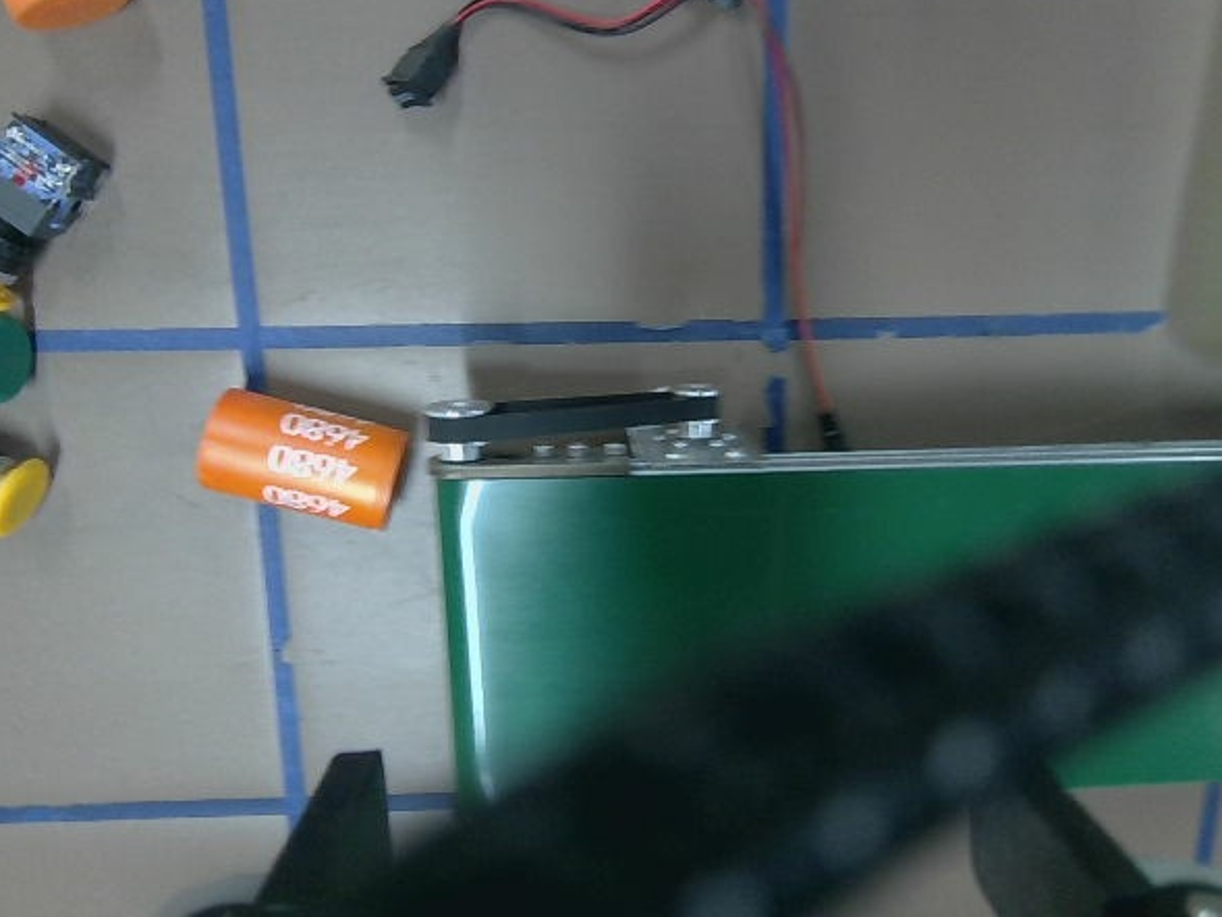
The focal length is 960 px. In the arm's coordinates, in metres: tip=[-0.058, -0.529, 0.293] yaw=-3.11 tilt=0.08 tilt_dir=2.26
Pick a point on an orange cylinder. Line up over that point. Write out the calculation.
Orange cylinder: at (274, 451)
Spot straight below the gripper: (603, 467)
Offset right in the picture ≈ -0.137 m
Offset up in the picture ≈ 0.005 m
Picture right, in the arm's axes = (cos(yaw), sin(yaw)) = (cos(-3.11), sin(-3.11)) = (-1.000, -0.032)
Picture up, in the arm's axes = (-sin(yaw), cos(yaw)) = (0.032, -1.000)
Move = offset right × picture right + offset up × picture up = -0.137 × (-1.000, -0.032) + 0.005 × (0.032, -1.000) = (0.137, -0.001) m
Goal = tip + move = (-0.058, -0.529) + (0.137, -0.001) = (0.079, -0.530) m
Length of the move = √(0.137² + (-0.001)²) = 0.137 m
Already lined up (within 0.02 m)? 0.137 ≥ 0.02, so no
